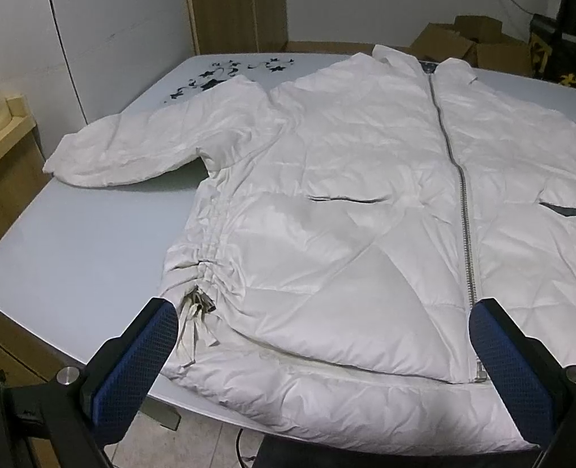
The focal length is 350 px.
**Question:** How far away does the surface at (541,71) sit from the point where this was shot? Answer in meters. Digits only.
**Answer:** 1.250

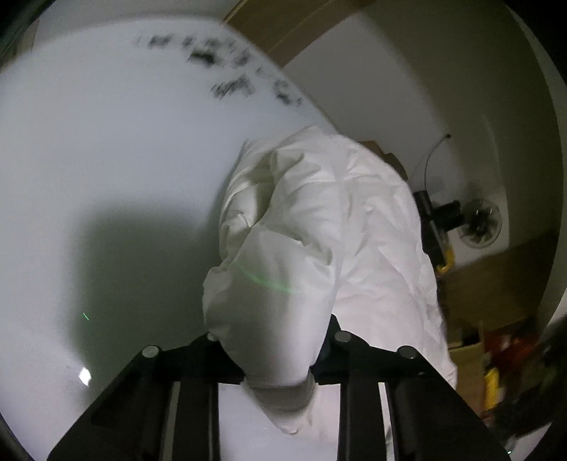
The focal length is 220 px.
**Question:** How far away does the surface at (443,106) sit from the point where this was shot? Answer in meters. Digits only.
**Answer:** 1.045

